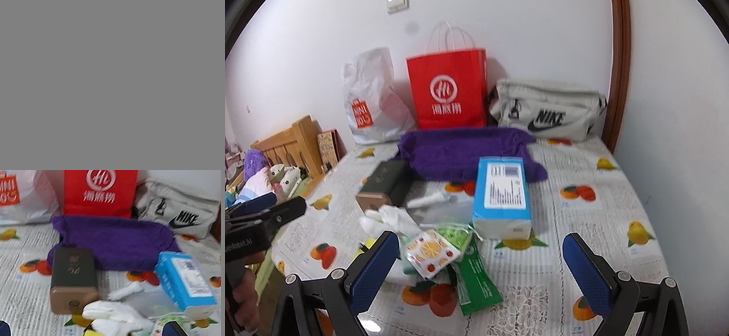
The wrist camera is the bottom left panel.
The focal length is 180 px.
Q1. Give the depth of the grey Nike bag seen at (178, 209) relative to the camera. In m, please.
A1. 0.544 m.

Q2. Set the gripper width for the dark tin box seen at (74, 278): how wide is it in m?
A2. 0.078 m.

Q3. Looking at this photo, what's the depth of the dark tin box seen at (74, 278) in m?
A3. 0.305 m.

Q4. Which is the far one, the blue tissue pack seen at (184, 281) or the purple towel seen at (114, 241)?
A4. The purple towel.

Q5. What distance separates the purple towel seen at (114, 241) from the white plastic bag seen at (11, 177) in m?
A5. 0.340 m.

